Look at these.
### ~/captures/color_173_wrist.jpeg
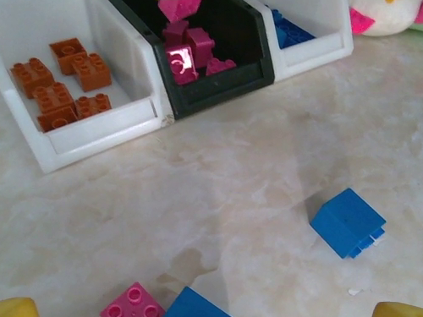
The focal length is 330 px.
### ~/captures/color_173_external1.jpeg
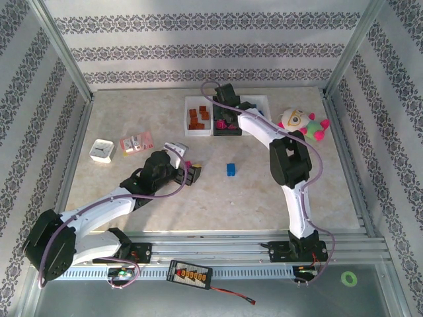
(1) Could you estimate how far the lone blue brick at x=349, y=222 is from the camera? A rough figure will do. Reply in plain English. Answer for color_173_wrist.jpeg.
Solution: 25 centimeters or so.
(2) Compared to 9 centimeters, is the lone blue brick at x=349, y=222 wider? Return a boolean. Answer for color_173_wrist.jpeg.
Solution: False
